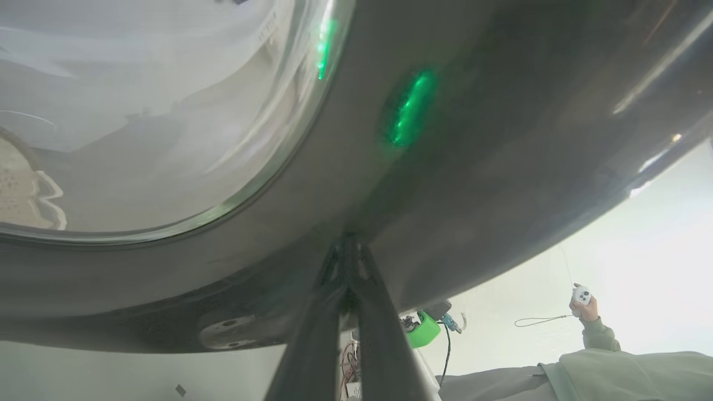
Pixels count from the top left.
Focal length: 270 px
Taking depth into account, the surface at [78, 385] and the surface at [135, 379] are 8.6 centimeters apart.
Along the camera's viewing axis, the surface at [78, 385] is 36.3 centimeters out.
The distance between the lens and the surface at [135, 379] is 43.6 centimeters.
